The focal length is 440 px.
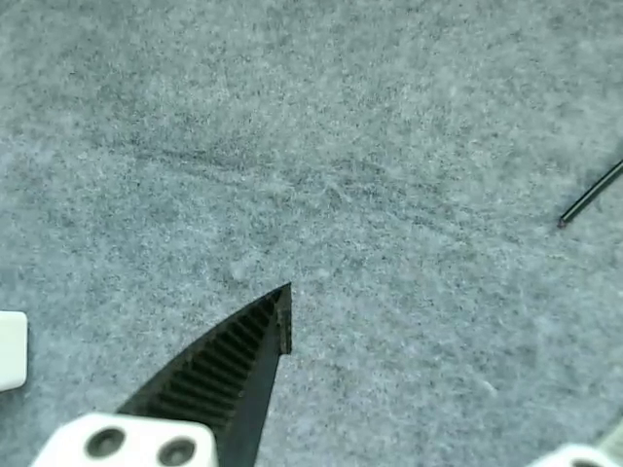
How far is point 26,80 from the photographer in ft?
0.622

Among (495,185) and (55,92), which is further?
(55,92)

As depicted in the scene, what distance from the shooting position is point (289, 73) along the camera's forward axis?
180 millimetres

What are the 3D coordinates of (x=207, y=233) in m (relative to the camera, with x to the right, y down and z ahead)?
(-0.041, 0.000, 0.175)

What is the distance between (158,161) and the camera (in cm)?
18.0

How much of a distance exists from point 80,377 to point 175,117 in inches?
4.32

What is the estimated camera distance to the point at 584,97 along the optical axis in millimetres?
169

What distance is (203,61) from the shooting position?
18.3 centimetres

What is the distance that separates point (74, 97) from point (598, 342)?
226 millimetres

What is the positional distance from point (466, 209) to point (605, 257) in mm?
52

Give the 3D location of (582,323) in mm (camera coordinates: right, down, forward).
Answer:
(98, 32, 159)

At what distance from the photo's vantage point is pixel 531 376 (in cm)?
15.8

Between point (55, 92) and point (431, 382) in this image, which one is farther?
point (55, 92)

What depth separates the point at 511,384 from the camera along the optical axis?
0.158 metres

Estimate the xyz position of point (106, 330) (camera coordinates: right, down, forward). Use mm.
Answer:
(-80, 38, 174)

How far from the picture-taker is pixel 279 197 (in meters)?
0.174

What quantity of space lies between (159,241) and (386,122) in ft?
0.335

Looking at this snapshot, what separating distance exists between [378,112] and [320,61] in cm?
3.2

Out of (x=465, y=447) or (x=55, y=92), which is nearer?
(x=465, y=447)

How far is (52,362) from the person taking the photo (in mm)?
174

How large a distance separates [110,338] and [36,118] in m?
0.098
